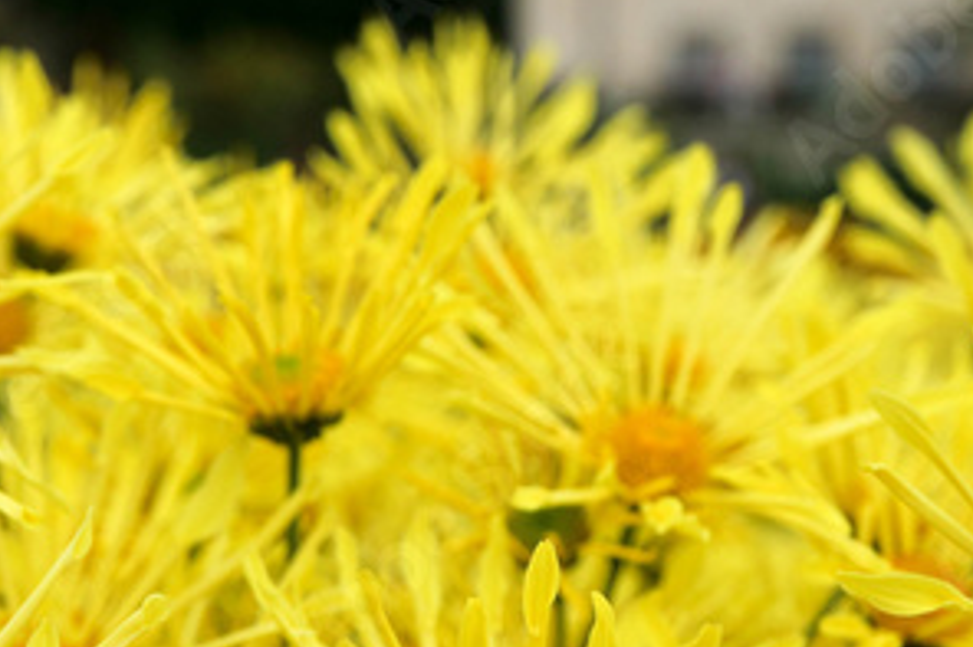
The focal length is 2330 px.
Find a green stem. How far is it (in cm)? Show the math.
Location: (294, 487)
Edge pixels: (290, 559), (297, 438)
Apparent size = sqrt((297 - 290)**2 + (559 - 438)**2) = 121 px
True size ~ 1.8 cm
Distance = focal length * true size / apparent size = 2330 * 1.8 / 121 = 34.7 cm
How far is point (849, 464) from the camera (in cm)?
37.2
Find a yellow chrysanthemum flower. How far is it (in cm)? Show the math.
Location: (642, 366)
Edge pixels: (478, 251), (839, 527)
Apparent size = sqrt((839 - 478)**2 + (527 - 251)**2) = 454 px
True size ~ 7.7 cm
Distance = focal length * true size / apparent size = 2330 * 7.7 / 454 = 39.5 cm
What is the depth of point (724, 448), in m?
0.384
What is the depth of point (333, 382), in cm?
35.2
